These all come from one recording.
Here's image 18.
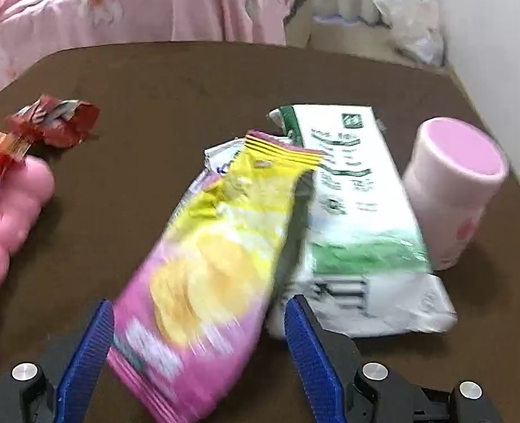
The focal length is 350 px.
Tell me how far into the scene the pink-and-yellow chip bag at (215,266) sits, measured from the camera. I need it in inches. Roughly 5.3 in.
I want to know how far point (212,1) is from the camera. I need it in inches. Roughly 17.5 in.
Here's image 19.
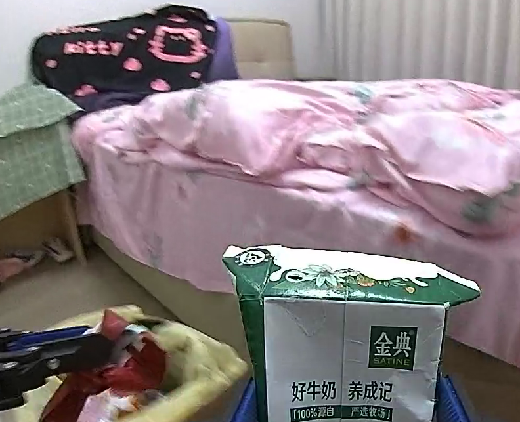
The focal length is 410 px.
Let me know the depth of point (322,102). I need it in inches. Roughly 32.6 in.
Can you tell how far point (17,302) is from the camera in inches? Roughly 60.9 in.
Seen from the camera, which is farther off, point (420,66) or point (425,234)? Point (420,66).
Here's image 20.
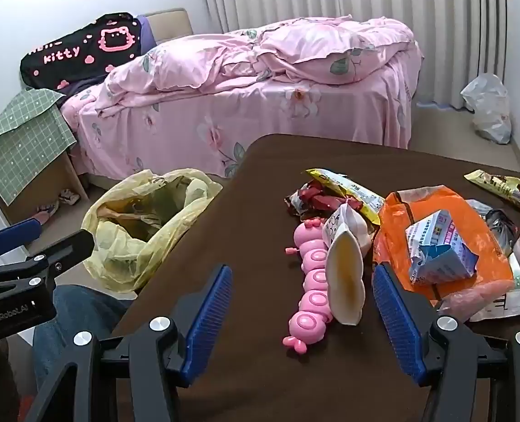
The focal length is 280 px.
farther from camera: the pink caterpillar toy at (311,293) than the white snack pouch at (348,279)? Yes.
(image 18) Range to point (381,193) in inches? Roughly 6.7 in.
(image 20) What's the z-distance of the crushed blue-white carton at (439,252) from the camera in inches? Roughly 6.9 in.
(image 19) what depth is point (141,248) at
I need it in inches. Roughly 51.0 in.
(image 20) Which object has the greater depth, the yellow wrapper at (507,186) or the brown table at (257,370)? The yellow wrapper.
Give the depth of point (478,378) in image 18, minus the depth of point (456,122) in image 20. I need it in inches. -56.1 in.
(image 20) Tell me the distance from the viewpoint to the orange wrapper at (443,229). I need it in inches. Roughly 8.2 in.
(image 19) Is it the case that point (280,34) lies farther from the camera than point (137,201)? Yes.
